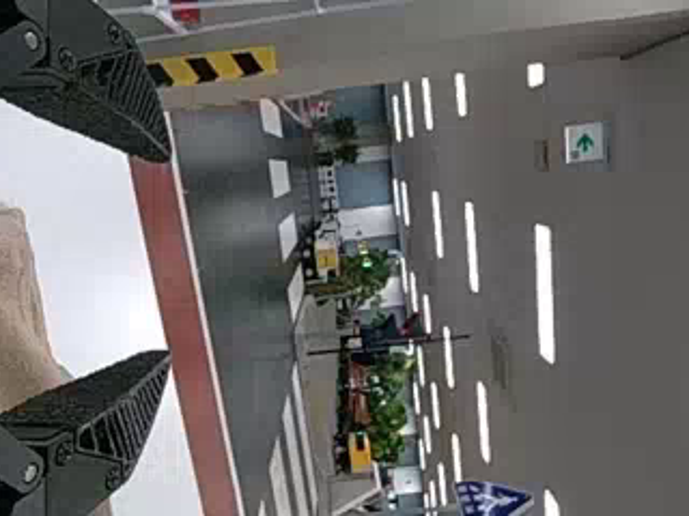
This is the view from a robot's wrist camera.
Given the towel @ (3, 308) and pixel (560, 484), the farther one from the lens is pixel (560, 484).
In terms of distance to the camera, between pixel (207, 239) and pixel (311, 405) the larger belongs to pixel (311, 405).
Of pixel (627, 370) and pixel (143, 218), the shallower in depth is pixel (143, 218).
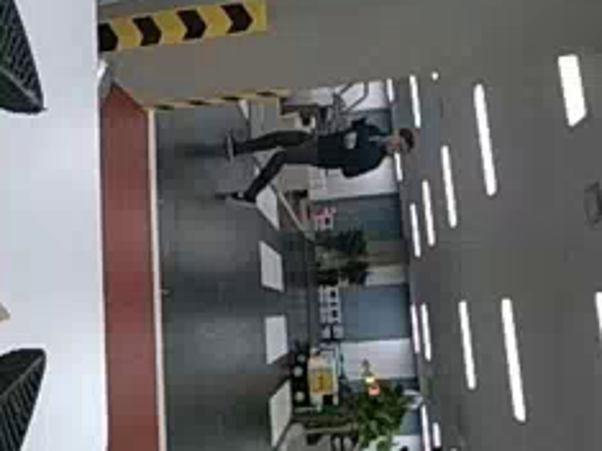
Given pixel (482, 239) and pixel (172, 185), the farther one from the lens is pixel (482, 239).
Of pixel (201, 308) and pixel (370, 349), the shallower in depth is pixel (201, 308).
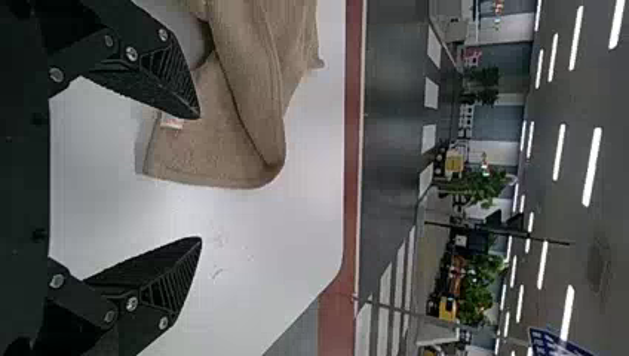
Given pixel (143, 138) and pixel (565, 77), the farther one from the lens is pixel (565, 77).
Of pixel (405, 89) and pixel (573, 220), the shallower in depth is pixel (405, 89).
